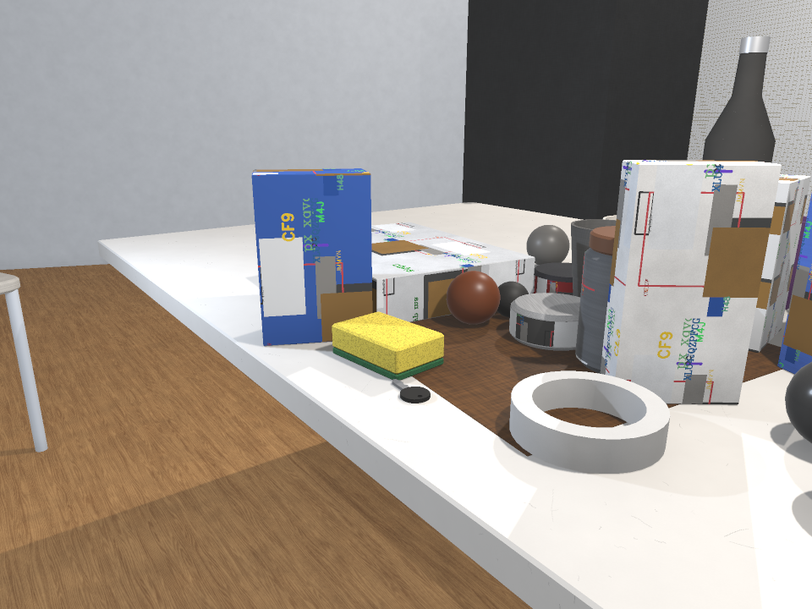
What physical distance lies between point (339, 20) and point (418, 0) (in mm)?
497

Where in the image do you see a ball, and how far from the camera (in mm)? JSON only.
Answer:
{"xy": [473, 297], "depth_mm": 618}

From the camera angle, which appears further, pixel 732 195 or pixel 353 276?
pixel 353 276

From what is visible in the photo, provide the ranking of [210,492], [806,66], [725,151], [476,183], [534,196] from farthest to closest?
1. [806,66]
2. [476,183]
3. [534,196]
4. [210,492]
5. [725,151]

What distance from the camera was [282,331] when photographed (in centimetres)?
58.5

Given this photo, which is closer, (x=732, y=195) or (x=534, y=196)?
(x=732, y=195)

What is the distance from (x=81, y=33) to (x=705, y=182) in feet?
12.03

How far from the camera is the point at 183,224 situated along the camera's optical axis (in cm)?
364.6

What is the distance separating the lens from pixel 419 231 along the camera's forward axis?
0.88 m

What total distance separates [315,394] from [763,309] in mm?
415

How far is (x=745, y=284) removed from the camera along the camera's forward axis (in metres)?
0.44

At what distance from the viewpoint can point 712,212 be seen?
16.82 inches

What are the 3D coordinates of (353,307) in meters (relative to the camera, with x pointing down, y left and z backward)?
(0.003, 0.051, -0.593)

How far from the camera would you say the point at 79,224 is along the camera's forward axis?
349.1 cm

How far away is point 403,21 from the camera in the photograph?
366.5 centimetres

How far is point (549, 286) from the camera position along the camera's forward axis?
28.08 inches

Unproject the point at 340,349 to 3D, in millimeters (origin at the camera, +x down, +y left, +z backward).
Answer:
(42, 60, -561)

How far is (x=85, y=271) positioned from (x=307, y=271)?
3.31 meters
